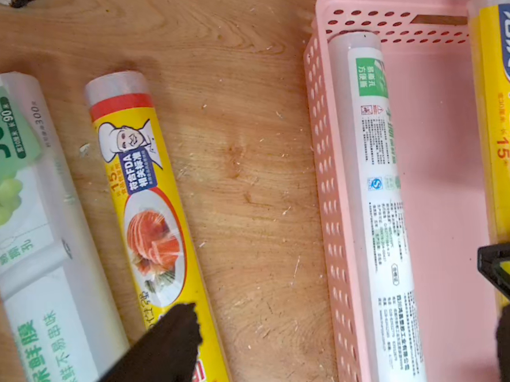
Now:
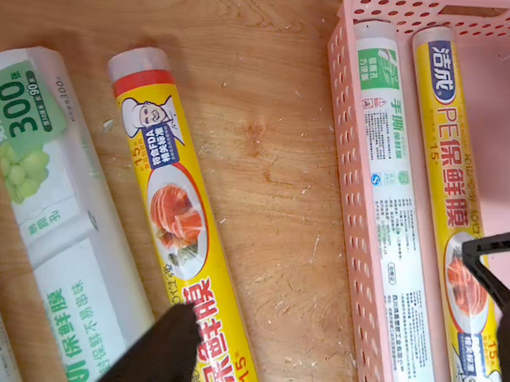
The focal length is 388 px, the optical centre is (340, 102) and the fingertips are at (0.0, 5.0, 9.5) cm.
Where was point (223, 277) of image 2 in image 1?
[201, 303]
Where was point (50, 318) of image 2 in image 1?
[20, 351]
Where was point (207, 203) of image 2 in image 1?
[185, 227]
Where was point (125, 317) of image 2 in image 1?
[99, 347]
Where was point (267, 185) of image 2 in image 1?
[247, 207]
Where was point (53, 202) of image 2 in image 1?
[26, 231]
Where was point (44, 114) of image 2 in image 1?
[18, 141]
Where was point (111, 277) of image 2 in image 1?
[85, 306]
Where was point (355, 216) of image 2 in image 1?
[331, 241]
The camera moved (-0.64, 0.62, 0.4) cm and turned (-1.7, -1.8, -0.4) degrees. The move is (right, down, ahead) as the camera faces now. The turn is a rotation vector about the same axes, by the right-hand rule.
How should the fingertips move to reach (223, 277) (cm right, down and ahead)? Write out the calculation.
In image 1: (201, 303)
Lens distortion: small
With the camera's turn undone = (201, 303) rotated by (1.7, 1.8, 0.4) degrees = (215, 286)
Shift in y = 286 - 277 = 9 px, too small to triangulate
Depth ≈ 25.3 cm
Right of the camera ≈ -7.7 cm
Down from the camera ≈ 10.7 cm
Offset = (right, down, depth) - fingertips = (-7.7, 10.7, 25.3) - (0.0, 5.0, 9.5) = (-7.7, 5.7, 15.8) cm
Between the fingers? no
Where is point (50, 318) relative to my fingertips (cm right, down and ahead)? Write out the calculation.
In image 1: (20, 351)
Lens distortion: small
With the camera's turn undone = (20, 351) rotated by (1.7, 1.8, 0.4) degrees = (44, 327)
Shift in y = 327 - 318 = 9 px, too small to triangulate
Depth ≈ 21.7 cm
Right of the camera ≈ -16.3 cm
Down from the camera ≈ 11.4 cm
Offset = (right, down, depth) - fingertips = (-16.3, 11.4, 21.7) - (0.0, 5.0, 9.5) = (-16.3, 6.4, 12.2) cm
Between the fingers? no
